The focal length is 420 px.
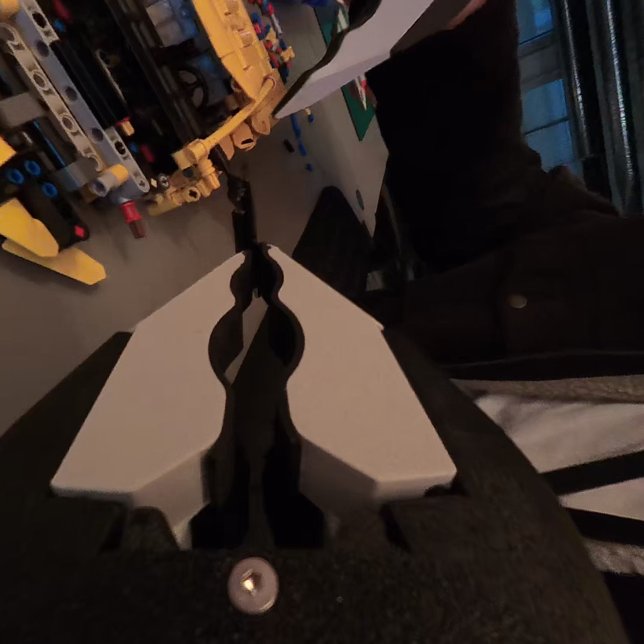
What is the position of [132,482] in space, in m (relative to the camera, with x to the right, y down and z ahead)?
(-0.030, 0.024, 0.063)

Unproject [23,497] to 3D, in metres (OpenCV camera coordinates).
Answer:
(-0.045, 0.026, 0.059)

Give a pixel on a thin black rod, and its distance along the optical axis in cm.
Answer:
(242,218), 13.9 cm

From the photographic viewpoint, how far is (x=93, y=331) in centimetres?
15.8

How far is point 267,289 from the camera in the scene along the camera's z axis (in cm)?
12.4

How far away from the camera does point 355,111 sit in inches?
32.81

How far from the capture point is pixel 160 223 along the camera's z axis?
0.21 meters

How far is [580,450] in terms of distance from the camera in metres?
0.29

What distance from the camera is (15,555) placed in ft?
0.17

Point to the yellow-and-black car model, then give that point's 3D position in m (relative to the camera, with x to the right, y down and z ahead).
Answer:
(108, 49), at (-0.087, -0.111, 0.151)

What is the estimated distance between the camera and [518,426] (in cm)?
31.0

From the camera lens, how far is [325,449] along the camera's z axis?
7.2 cm
